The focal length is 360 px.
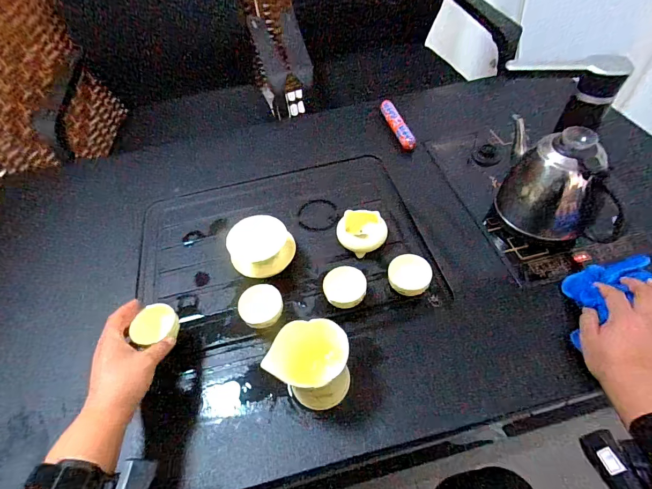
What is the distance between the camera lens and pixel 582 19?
942 millimetres

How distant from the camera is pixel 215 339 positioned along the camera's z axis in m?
0.509

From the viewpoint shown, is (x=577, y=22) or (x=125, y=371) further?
(x=577, y=22)

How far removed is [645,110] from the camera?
82.8 centimetres

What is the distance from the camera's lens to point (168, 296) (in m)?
0.557

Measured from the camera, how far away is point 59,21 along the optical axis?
3.023 feet

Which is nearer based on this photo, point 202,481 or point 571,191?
point 202,481

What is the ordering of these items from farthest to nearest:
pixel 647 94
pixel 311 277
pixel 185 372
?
pixel 647 94
pixel 311 277
pixel 185 372

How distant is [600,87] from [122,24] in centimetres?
113.5

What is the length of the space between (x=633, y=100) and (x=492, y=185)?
544mm

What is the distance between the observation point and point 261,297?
0.497 meters

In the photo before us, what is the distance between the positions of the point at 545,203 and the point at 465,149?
22.6cm

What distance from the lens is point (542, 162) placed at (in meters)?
0.512

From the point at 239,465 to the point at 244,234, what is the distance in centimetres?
30.2

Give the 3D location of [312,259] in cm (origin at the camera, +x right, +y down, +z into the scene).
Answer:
(-2.1, 2.4, 57.6)

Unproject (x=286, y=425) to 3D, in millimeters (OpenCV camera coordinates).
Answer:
(-49, 223, 439)

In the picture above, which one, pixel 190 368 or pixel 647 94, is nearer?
pixel 190 368

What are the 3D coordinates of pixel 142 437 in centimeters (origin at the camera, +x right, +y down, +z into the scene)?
(-22.3, 23.4, 43.3)

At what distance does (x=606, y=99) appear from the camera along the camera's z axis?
528 mm

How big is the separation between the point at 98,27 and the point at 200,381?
40.91 inches

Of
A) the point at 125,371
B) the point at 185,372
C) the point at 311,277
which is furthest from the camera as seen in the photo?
the point at 311,277

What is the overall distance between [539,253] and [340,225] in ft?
1.014

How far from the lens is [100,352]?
396 mm
